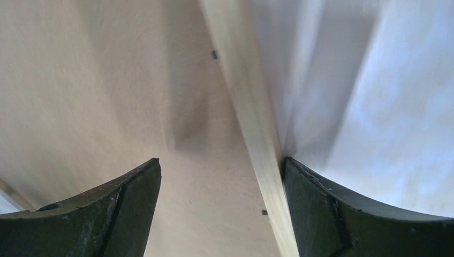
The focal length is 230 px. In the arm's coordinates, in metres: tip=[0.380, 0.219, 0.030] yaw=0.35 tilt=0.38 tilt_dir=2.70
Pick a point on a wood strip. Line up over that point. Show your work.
Wood strip: at (226, 13)
Spot straight below the gripper: (224, 154)
Error right in the picture ≈ 0.001 m
Error up in the picture ≈ 0.086 m
Picture right, in the arm's axes = (cos(yaw), sin(yaw)) = (cos(0.35), sin(0.35)) = (0.939, 0.343)
Picture up, in the arm's axes = (-sin(yaw), cos(yaw)) = (-0.343, 0.939)
Move = error right × picture right + error up × picture up = 0.001 × (0.939, 0.343) + 0.086 × (-0.343, 0.939) = (-0.029, 0.081) m
Goal = tip + move = (0.380, 0.219) + (-0.029, 0.081) = (0.351, 0.300) m
Distance to move = √((-0.029)² + 0.081²) = 0.086 m
Lined up to begin with (within 0.02 m)? 0.086 ≥ 0.02, so no
